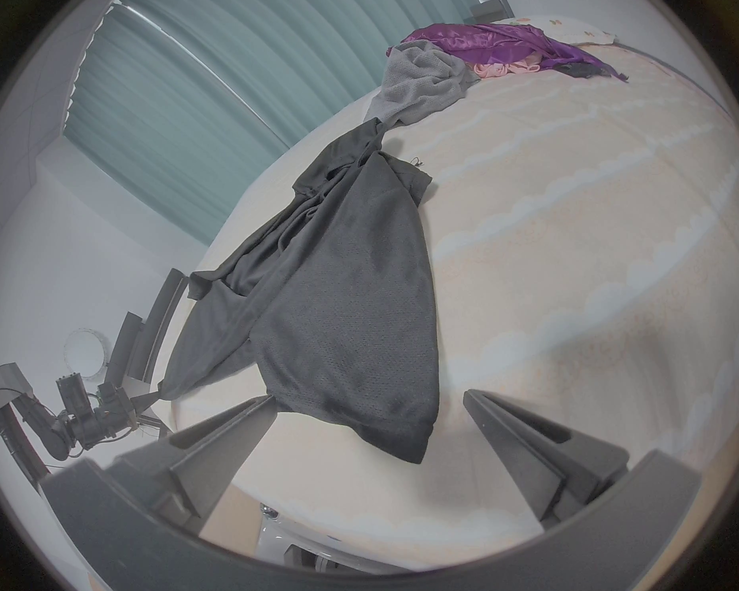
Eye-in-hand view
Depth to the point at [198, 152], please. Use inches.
Around 45.9in.
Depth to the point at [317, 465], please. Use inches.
Around 4.1in.
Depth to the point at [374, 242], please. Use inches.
Around 5.6in.
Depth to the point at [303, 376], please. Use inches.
Around 4.8in.
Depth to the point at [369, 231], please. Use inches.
Around 5.7in.
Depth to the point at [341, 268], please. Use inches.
Around 5.9in.
